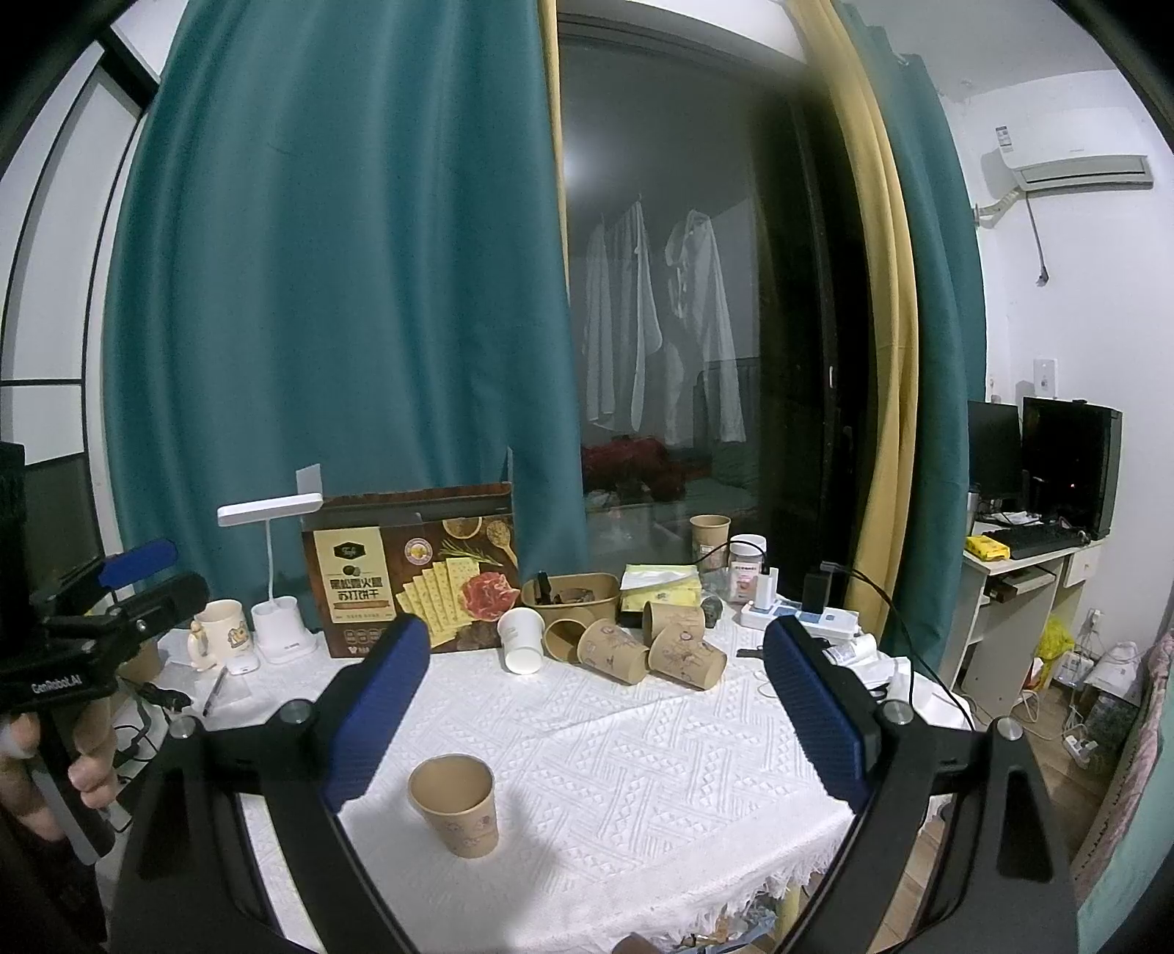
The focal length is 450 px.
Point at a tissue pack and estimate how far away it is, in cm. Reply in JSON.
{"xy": [661, 584], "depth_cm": 69.6}
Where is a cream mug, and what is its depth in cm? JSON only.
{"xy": [221, 624], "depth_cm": 52.8}
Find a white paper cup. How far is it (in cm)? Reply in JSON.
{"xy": [523, 639], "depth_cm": 61.6}
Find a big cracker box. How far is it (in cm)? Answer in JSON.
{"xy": [419, 573], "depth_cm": 63.2}
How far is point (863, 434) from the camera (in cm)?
103.6
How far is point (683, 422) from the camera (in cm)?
132.8
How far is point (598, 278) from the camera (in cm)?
101.6
